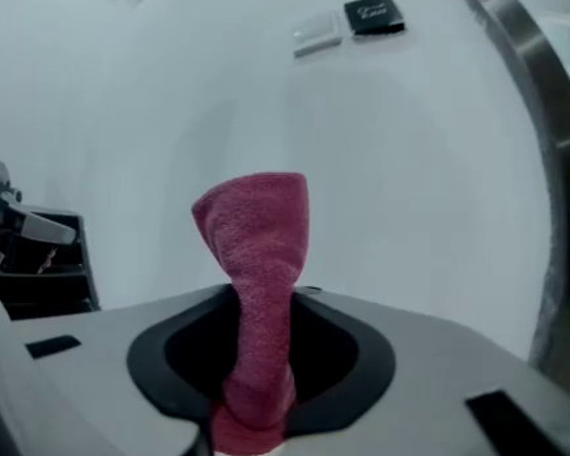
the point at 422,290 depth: 0.20 m
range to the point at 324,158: 0.24 m
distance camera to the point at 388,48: 0.18 m
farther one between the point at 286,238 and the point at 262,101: the point at 262,101
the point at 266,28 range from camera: 0.26 m
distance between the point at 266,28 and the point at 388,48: 0.26 m
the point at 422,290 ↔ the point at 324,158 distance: 0.19 m
